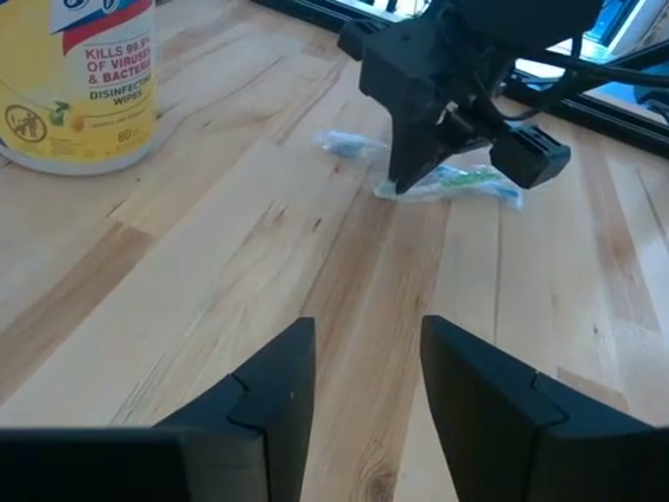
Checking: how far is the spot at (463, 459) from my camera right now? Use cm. 8.2 cm
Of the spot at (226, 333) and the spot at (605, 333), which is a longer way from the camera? the spot at (605, 333)
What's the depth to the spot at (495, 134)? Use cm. 28.9 cm
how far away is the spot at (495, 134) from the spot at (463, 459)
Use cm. 24.8 cm
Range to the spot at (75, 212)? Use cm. 28.0 cm
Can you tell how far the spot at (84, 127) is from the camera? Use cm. 27.7 cm
